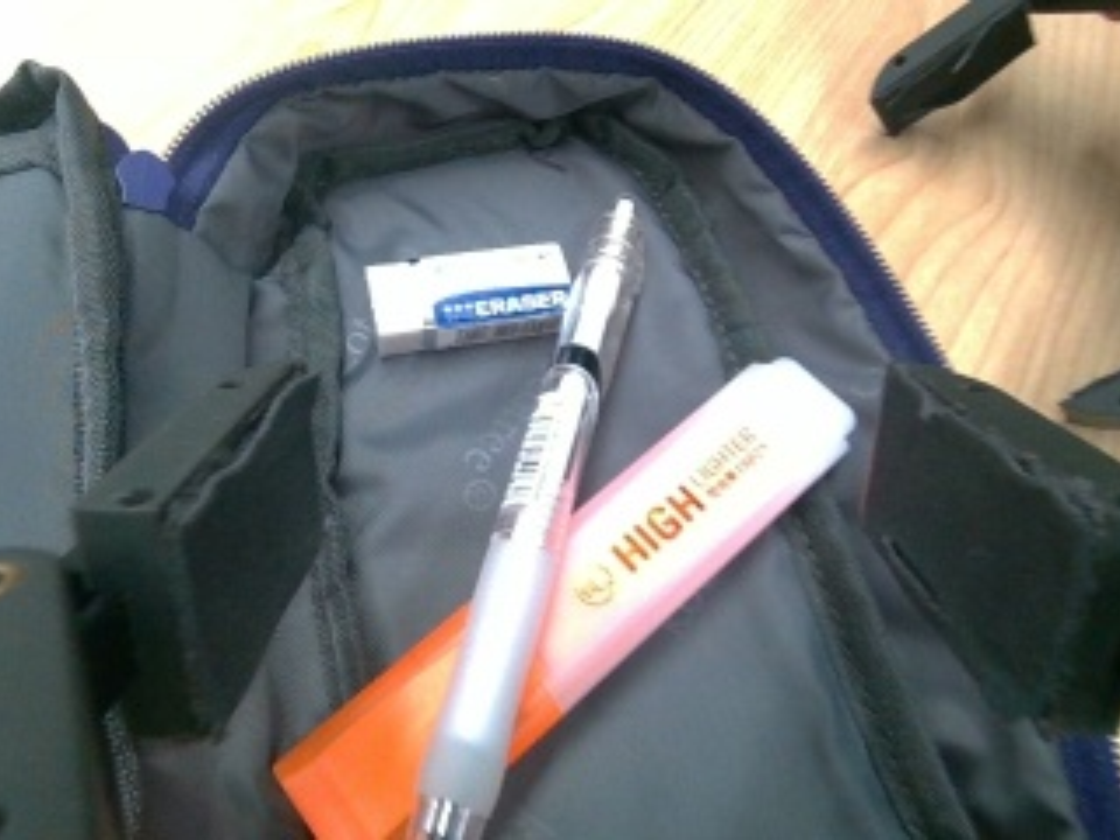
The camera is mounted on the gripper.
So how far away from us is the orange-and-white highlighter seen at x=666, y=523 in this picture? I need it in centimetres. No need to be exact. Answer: approximately 13 cm
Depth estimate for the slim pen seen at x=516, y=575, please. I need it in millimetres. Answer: approximately 119 mm
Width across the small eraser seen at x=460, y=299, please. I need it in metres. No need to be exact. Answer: approximately 0.02 m
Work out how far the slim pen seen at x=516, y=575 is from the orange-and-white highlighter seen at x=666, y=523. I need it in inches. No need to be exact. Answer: approximately 1 in
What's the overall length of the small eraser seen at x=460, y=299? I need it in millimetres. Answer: approximately 42 mm
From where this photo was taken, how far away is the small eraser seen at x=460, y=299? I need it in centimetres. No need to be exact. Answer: approximately 16 cm
